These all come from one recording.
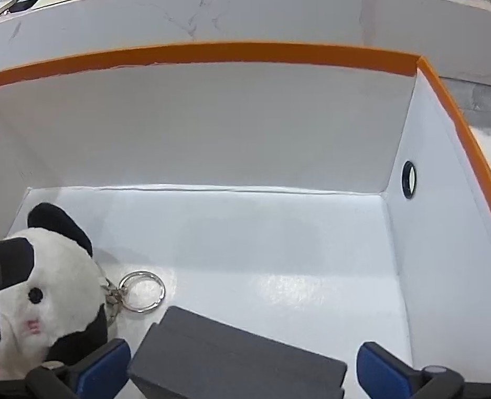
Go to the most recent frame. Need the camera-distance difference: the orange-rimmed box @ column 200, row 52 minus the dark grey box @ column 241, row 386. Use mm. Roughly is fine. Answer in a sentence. Relative to the dark grey box @ column 241, row 386, the orange-rimmed box @ column 200, row 52 is further back by 100 mm.
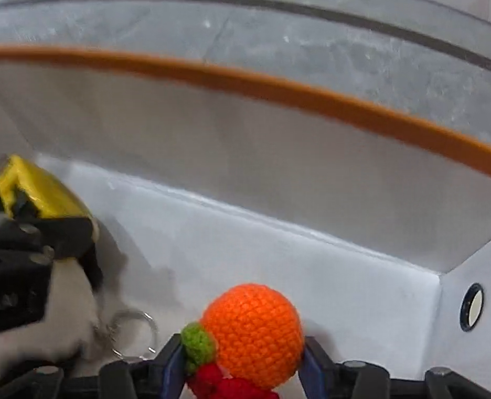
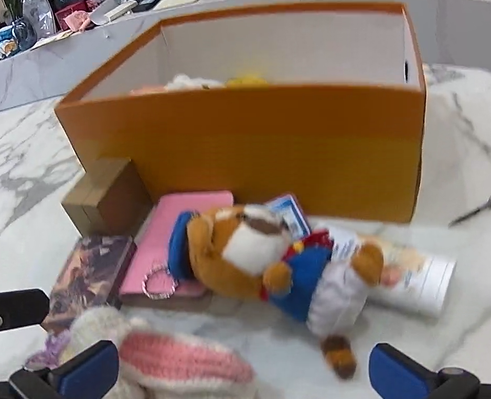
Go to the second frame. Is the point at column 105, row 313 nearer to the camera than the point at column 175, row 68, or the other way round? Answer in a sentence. Weighing the point at column 175, row 68 against the point at column 105, row 313 for camera distance, the nearer is the point at column 175, row 68.
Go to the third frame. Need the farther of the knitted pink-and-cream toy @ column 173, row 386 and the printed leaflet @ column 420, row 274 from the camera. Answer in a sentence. Between the knitted pink-and-cream toy @ column 173, row 386 and the printed leaflet @ column 420, row 274, the one lying at greater depth is the printed leaflet.
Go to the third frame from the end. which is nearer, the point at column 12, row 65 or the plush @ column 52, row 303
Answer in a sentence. From the camera's viewpoint, the closer of the point at column 12, row 65 and the plush @ column 52, row 303 is the plush @ column 52, row 303.
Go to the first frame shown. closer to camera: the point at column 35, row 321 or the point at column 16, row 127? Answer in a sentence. The nearer to the camera, of the point at column 35, row 321 and the point at column 16, row 127, is the point at column 35, row 321.
